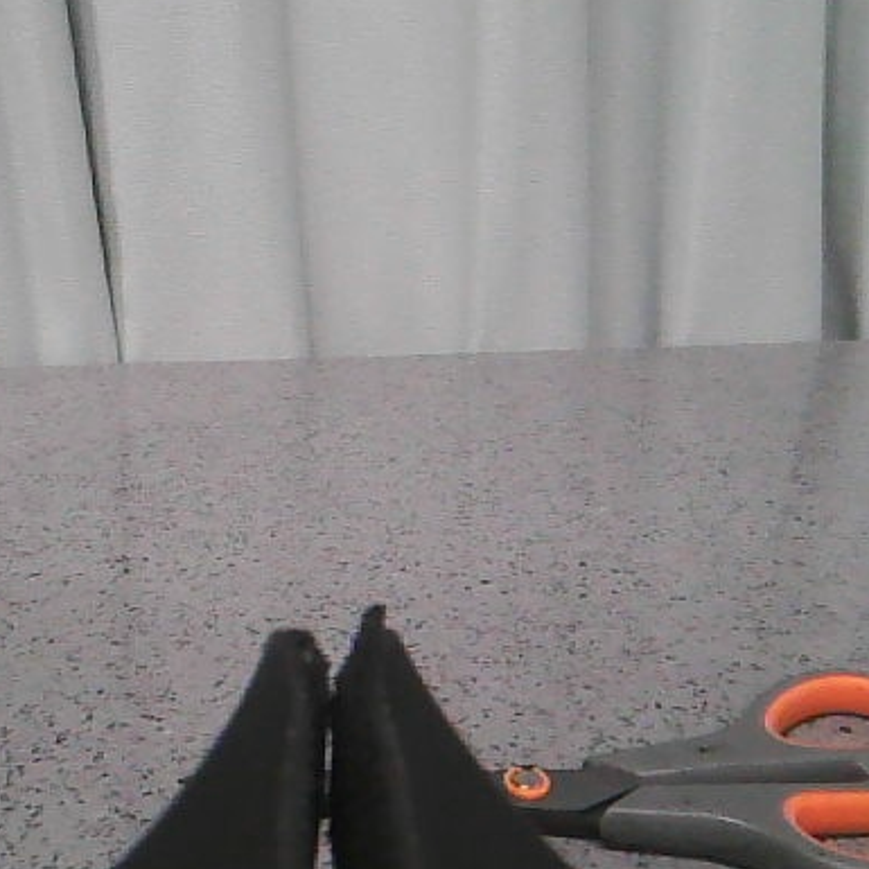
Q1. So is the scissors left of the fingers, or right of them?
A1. right

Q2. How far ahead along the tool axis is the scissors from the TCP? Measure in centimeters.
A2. approx. 10.3 centimeters

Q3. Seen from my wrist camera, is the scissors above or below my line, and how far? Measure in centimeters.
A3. down 10.0 centimeters

